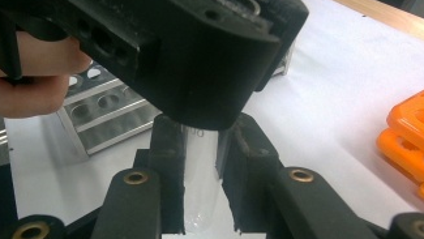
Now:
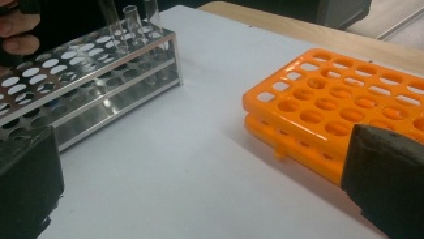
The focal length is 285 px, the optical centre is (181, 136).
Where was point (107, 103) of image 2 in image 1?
hidden
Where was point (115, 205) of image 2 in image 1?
[215, 209]
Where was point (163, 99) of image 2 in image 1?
[264, 88]
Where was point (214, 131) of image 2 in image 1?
[330, 140]
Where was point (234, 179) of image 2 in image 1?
[360, 208]
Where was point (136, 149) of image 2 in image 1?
hidden
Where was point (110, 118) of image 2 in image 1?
hidden
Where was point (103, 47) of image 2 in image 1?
hidden
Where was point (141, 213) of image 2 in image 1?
hidden
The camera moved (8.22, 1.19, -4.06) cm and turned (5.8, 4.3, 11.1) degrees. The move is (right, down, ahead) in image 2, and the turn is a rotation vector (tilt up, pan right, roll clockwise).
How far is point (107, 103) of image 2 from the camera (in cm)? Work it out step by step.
Match in image 1: hidden, so can't triangulate
Depth by eye ≈ 33.4 cm
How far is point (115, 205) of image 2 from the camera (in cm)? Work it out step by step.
Match in image 1: (215, 209)
Lens distortion: small
With the camera's turn undone = (215, 209) rotated by (-5.8, -4.3, -11.1) degrees = (211, 234)
Shift in x = 211 - 115 = 96 px
Pixels from centre = 211 - 181 = 30 px
Depth = (focal length * move right - pixels from centre * move ahead) / shift = (285 * 8.22 - 30 * (-4.06)) / 96 = (2342.7 - (-121.8)) / 96 = 2464.5 / 96 = 25.7 cm
